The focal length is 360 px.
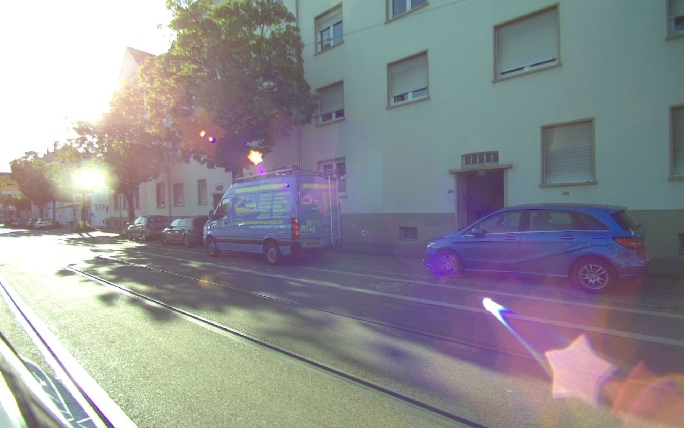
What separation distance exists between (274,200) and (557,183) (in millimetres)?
7827

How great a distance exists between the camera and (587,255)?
643cm

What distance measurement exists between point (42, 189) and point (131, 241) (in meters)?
33.3

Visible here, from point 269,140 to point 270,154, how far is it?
3234mm

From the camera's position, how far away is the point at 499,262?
23.8 ft

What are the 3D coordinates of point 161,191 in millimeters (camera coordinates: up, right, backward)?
(1689, -14149, -28689)

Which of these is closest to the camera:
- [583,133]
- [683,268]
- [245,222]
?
[683,268]

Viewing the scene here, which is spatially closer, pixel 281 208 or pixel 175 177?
pixel 281 208

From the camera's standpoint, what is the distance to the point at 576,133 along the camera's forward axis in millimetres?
9509

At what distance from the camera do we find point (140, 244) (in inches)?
754

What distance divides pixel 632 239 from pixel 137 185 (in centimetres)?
2752

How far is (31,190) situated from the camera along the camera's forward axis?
44014 mm

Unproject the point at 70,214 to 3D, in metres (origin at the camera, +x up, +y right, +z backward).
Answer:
(-0.24, -37.51, -50.15)

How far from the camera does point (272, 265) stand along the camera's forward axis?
10145 millimetres

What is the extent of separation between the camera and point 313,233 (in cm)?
997

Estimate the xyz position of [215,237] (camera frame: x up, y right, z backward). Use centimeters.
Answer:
(-84, -423, -1241)

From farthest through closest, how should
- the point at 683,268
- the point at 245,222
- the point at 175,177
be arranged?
the point at 175,177 > the point at 245,222 > the point at 683,268

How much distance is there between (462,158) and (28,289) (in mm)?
11662

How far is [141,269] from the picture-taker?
9.62 m

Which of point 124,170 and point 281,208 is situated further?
point 124,170

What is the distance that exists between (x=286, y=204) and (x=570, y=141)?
7.89 metres

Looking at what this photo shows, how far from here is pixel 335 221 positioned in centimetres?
1060

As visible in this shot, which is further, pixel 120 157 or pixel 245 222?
pixel 120 157
